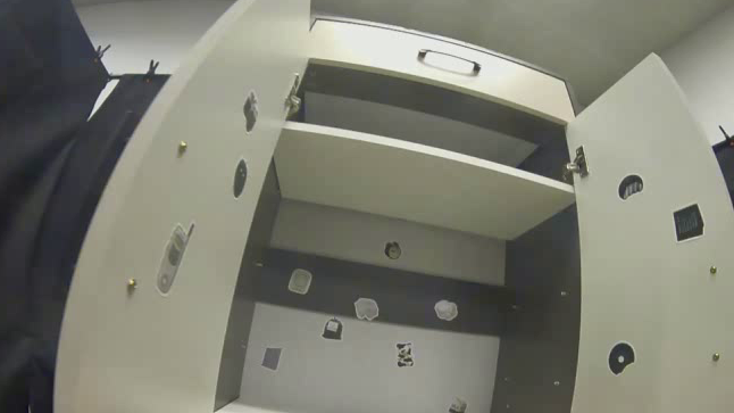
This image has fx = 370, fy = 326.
The direct distance between the cabinet at (382, 327) and the spot at pixel (502, 142) works out to 487 mm.
The distance from the spot at pixel (609, 237) to the spot at pixel (350, 336) is 490 mm.
The cabinet at (382, 327) has a depth from the camera of 656 mm.
From the lens, the spot at pixel (161, 373) is about 200 mm away.
The range from the camera to the spot at pixel (453, 272) is 726 mm.
